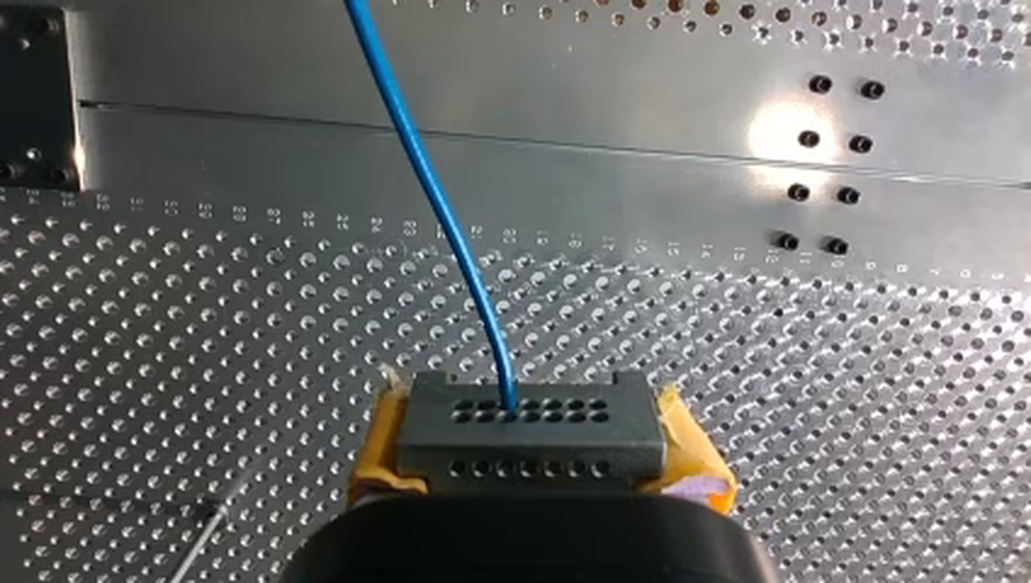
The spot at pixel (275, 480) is zero centimetres above the table.
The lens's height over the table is forty-three centimetres.
